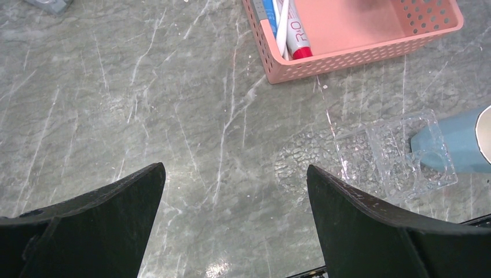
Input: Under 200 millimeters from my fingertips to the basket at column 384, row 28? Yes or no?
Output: No
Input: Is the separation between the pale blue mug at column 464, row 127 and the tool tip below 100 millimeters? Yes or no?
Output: No
